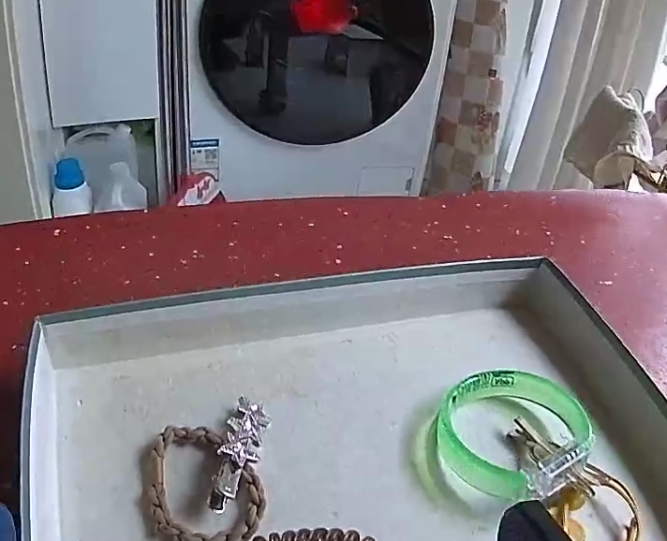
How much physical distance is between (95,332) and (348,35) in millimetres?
1041

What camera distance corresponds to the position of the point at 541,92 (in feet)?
4.06

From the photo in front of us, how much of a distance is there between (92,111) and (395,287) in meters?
1.02

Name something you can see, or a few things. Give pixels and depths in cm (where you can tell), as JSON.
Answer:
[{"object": "star clip", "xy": [239, 450], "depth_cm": 23.0}, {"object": "mop", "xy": [169, 42], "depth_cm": 87.0}, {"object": "braided tie", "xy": [159, 492]}, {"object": "washer", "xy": [323, 14], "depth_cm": 110.1}]

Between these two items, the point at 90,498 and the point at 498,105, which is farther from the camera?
the point at 498,105

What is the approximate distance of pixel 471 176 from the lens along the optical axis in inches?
58.61

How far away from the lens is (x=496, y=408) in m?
0.28

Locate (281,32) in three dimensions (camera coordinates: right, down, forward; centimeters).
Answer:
(-9.2, -48.4, 109.9)

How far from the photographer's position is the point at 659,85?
101.3cm

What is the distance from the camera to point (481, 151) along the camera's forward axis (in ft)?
4.76

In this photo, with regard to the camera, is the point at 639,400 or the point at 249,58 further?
the point at 249,58

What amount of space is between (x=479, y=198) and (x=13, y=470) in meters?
0.39

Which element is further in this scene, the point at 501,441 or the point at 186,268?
the point at 186,268

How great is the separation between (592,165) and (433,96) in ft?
1.62

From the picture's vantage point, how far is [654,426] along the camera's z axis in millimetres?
259

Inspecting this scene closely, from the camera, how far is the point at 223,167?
48.90 inches

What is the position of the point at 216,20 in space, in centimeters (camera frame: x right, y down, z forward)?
(-21.2, -49.5, 104.1)

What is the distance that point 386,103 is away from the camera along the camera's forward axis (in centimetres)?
126.8
